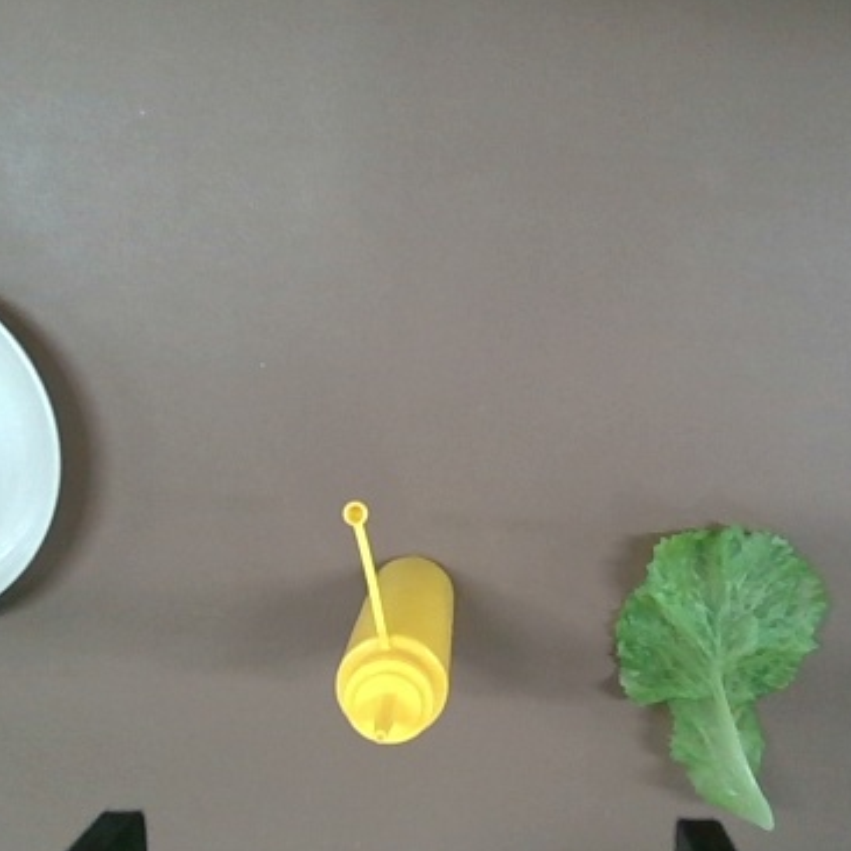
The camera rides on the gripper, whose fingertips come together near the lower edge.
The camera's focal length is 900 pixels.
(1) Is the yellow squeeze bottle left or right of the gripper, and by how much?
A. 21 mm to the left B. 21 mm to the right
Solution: A
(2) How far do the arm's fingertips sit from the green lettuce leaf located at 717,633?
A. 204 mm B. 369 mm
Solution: B
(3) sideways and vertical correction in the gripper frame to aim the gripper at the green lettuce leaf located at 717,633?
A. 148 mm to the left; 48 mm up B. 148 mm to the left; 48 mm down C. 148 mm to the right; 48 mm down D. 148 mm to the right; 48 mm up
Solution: C
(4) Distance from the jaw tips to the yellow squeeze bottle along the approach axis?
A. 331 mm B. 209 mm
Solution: B
